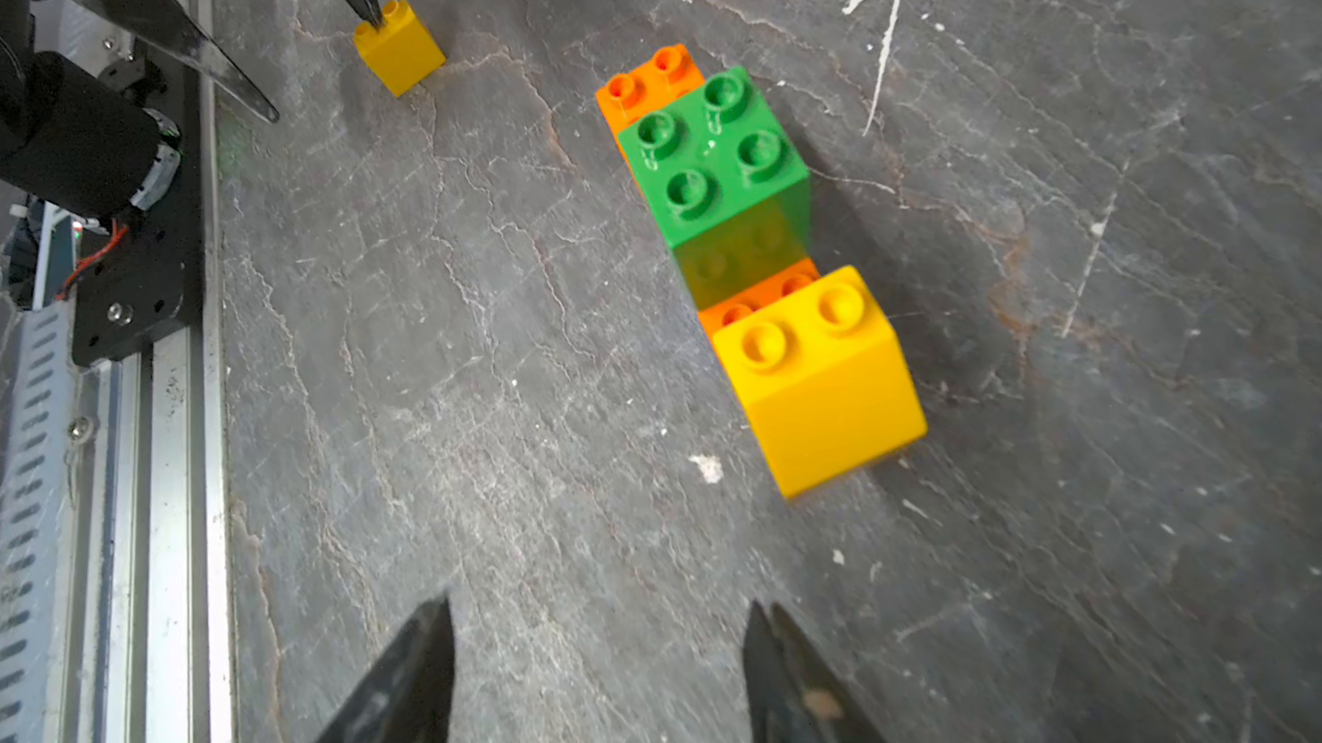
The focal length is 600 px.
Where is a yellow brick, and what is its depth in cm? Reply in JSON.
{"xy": [813, 362], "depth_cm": 11.8}
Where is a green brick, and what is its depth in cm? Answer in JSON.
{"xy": [723, 179], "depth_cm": 12.6}
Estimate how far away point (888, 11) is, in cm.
24.0
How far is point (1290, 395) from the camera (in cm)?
16.4
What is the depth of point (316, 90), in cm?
32.5
